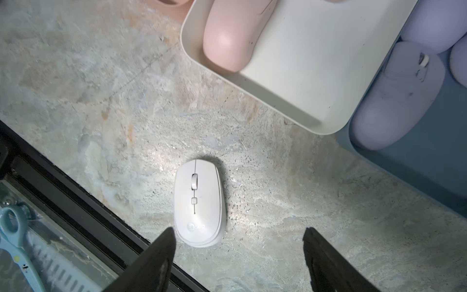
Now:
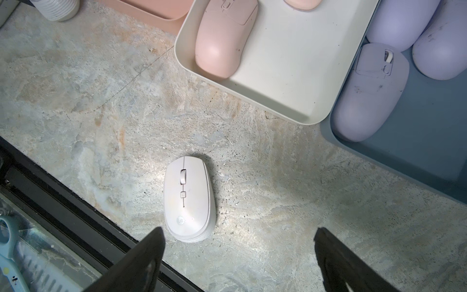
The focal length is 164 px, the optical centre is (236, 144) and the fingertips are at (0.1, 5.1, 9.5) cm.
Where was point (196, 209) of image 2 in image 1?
[207, 216]
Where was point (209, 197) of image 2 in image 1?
[220, 204]
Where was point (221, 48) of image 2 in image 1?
[232, 39]
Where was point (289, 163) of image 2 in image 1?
[305, 174]
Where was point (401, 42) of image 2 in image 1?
[440, 43]
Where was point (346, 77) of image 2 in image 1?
[372, 81]
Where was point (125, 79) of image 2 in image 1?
[134, 71]
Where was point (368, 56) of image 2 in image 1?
[400, 56]
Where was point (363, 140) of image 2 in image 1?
[380, 149]
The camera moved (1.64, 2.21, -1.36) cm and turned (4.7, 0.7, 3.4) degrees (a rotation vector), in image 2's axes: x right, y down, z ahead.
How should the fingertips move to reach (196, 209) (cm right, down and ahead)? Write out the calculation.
Same point in image 1: (207, 216)
Lens distortion: small
With the camera's turn undone = (207, 216) rotated by (-4.7, -0.7, -3.4) degrees = (209, 235)
Disparity in y = 235 - 209 = 26 px
Pixels from centre = 235 - 144 = 91 px
Depth = (focal length * move down - pixels from centre * move ahead) / disparity = (164 * 2.21 - 91 * (-1.36)) / 26 = (362.44 - (-123.76)) / 26 = 486.2 / 26 = 18.7 cm
Right of the camera ≈ -4.5 cm
Down from the camera ≈ 6.9 cm
From the fingertips = (right, down, depth) - fingertips = (-4.5, 6.9, 18.7) - (0.1, 5.1, 9.5) = (-4.6, 1.8, 9.2) cm
Between the fingers? no
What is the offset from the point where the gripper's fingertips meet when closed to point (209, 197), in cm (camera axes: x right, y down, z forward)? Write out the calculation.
Same point in image 1: (220, 204)
Lens distortion: small
With the camera's turn undone = (220, 204) rotated by (-4.7, -0.7, -3.4) degrees = (222, 221)
Disparity in y = 221 - 197 = 24 px
Pixels from centre = 221 - 144 = 77 px
Depth = (focal length * move down - pixels from centre * move ahead) / disparity = (164 * 2.21 - 77 * (-1.36)) / 24 = (362.44 - (-104.72)) / 24 = 467.16 / 24 = 19.5 cm
Right of the camera ≈ -3.2 cm
Down from the camera ≈ 5.8 cm
From the fingertips = (right, down, depth) - fingertips = (-3.2, 5.8, 19.5) - (0.1, 5.1, 9.5) = (-3.3, 0.7, 10.0) cm
Between the fingers? no
